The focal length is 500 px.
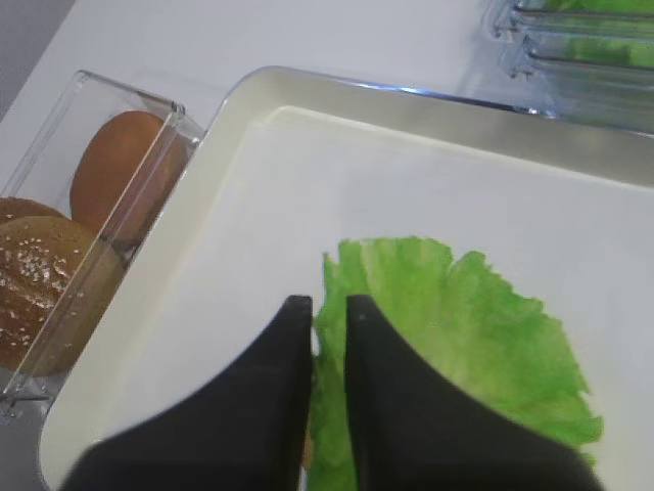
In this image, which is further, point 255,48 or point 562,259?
point 255,48

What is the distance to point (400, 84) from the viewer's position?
10.52 inches

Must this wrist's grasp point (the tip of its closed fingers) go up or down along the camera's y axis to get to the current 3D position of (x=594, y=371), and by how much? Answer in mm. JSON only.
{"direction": "down", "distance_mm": 23}

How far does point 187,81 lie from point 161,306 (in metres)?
0.177

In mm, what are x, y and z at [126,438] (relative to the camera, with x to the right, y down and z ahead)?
(-24, 24, 59)

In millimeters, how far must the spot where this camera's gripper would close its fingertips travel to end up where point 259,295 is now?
142

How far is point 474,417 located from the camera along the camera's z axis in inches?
2.60

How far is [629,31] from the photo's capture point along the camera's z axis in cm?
14.4

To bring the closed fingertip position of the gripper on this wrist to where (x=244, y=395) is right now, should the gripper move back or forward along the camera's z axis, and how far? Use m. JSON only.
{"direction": "back", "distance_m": 0.049}

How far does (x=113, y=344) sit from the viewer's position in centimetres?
28.5

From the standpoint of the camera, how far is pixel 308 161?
0.915 ft

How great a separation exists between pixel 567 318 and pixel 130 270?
22.4cm

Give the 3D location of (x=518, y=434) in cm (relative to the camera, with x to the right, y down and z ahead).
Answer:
(2.3, 2.5, 6.1)

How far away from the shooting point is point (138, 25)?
45.2 cm

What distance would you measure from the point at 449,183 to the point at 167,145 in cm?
16.1

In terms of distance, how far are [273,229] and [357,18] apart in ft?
0.460

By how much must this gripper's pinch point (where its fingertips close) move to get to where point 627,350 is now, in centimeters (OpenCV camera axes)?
(10.0, 1.5, 4.6)

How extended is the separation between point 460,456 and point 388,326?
0.152ft

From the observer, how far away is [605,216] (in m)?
0.188

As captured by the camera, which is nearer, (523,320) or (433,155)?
(523,320)

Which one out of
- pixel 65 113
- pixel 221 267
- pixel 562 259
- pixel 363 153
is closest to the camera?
pixel 562 259

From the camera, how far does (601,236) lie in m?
0.186

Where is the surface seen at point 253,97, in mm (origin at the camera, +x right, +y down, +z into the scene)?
(-46, -80, 301)

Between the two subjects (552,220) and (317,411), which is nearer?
(317,411)

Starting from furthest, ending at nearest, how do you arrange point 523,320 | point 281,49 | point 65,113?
point 65,113 > point 281,49 > point 523,320

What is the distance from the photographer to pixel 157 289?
0.294m

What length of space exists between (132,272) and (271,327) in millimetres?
212
